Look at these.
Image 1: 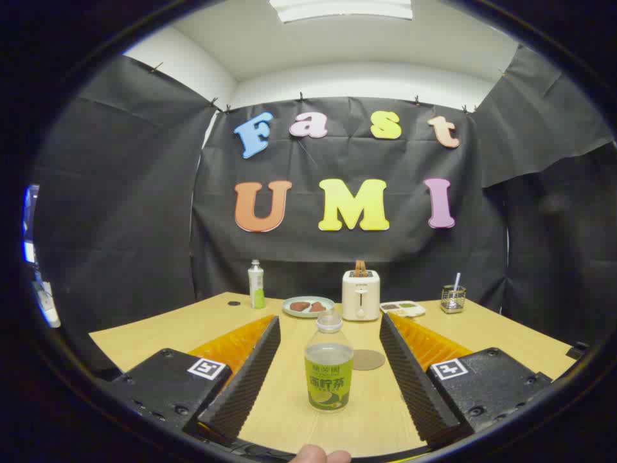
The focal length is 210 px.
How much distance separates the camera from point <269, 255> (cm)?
97.8 centimeters
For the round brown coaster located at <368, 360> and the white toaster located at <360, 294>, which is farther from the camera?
the white toaster
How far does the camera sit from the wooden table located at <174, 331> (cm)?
40.5 centimeters
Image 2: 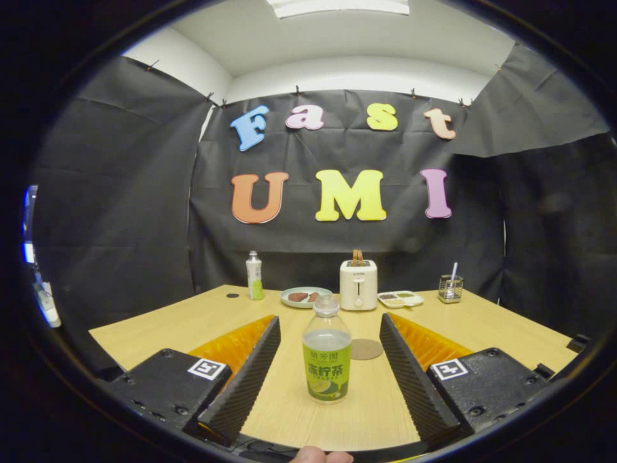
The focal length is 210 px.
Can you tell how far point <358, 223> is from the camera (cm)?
94.6 centimeters
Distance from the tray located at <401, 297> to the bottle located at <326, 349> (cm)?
58.7 centimeters
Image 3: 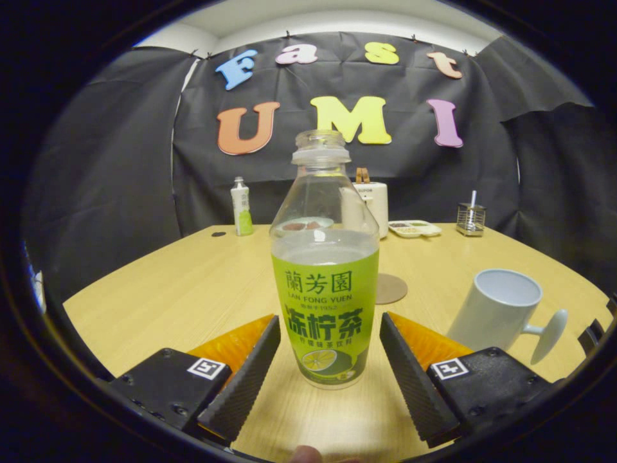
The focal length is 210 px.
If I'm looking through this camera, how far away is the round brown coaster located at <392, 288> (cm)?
27.0 centimeters
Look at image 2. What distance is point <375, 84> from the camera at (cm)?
99.4 centimeters
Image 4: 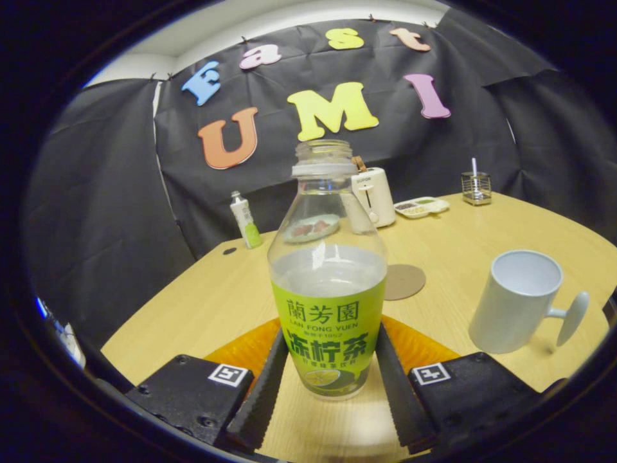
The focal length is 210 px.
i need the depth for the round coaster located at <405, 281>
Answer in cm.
25.9 centimeters
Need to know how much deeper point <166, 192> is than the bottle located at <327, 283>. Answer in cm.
75.7 centimeters
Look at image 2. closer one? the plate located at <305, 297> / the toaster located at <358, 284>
the toaster
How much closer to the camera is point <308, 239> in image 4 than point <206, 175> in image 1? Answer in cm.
95.6 centimeters
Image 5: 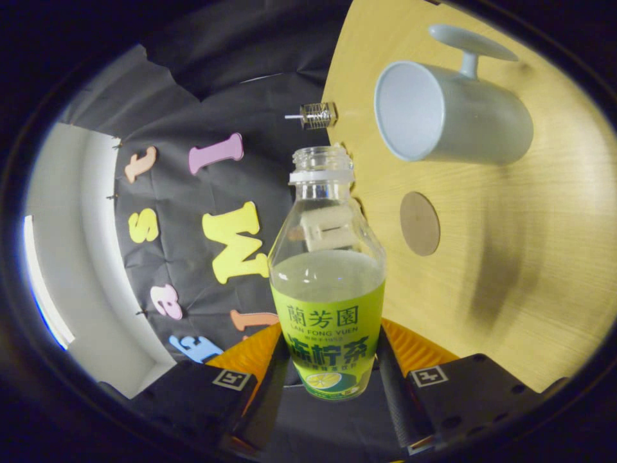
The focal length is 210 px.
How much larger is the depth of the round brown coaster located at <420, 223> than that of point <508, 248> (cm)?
16.2 centimeters
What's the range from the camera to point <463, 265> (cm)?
18.7 centimeters
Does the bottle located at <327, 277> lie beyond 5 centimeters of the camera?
yes
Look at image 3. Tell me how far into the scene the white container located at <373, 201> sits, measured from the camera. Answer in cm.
49.0 centimeters
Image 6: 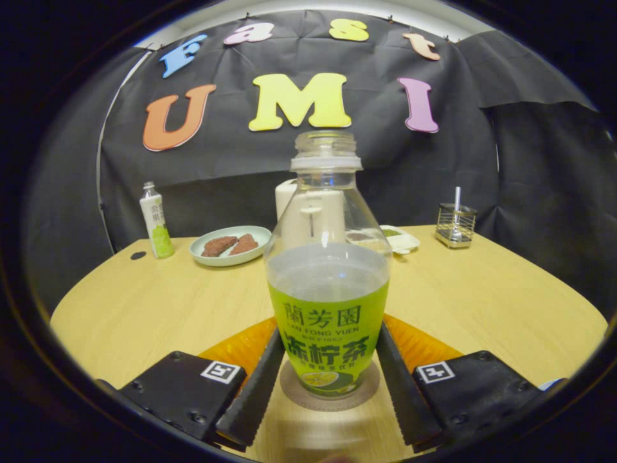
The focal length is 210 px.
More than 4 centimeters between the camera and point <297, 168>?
yes
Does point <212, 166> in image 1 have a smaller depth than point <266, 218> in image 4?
no
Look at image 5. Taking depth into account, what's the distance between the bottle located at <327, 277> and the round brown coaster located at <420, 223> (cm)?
25.3 centimeters
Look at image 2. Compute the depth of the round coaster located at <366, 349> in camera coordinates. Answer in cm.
35.3 centimeters
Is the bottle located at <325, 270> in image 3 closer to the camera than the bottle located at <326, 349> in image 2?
yes
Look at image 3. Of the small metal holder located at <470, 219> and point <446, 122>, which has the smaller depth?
the small metal holder located at <470, 219>
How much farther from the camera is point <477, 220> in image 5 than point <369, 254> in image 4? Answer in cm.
6.2 centimeters
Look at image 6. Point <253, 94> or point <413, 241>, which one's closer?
point <413, 241>
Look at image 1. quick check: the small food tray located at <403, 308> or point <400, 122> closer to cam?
the small food tray located at <403, 308>
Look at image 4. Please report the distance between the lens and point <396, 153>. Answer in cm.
70.9 centimeters
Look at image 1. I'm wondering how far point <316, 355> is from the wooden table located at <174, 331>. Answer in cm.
46.7 centimeters
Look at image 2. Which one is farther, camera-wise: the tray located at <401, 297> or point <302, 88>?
point <302, 88>
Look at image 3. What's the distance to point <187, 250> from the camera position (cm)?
52.9 centimeters
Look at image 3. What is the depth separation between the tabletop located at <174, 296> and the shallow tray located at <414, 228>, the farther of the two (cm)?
28.9 centimeters
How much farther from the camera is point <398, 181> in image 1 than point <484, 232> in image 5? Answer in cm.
80.0 centimeters
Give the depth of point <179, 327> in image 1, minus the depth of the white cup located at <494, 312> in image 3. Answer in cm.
36.2 centimeters
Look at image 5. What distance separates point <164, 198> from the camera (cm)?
84.7 centimeters
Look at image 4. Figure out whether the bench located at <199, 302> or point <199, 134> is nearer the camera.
the bench located at <199, 302>
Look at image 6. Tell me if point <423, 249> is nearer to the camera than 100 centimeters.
yes
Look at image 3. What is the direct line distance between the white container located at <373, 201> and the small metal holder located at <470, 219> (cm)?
33.3 centimeters
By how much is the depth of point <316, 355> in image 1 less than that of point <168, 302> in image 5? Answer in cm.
70.6 centimeters
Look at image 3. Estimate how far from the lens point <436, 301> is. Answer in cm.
22.1 centimeters
